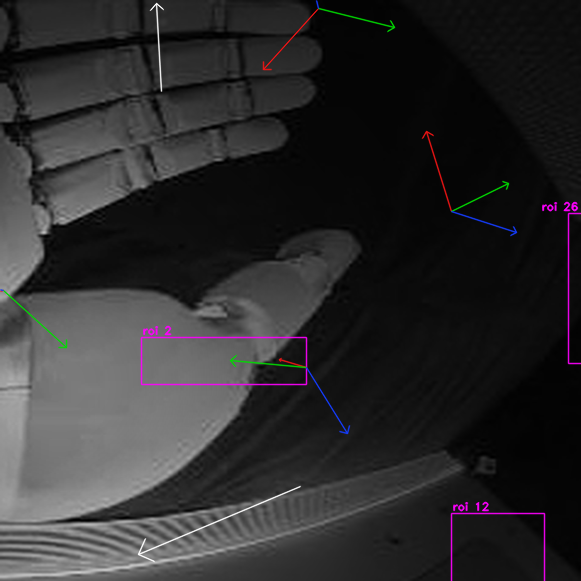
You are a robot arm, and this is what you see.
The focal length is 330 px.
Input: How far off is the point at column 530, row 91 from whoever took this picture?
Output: ~271 millimetres
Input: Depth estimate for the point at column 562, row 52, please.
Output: ~187 millimetres
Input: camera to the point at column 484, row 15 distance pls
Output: ~187 millimetres
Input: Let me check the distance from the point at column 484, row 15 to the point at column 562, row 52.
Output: ~58 millimetres
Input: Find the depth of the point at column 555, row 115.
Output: ~292 millimetres
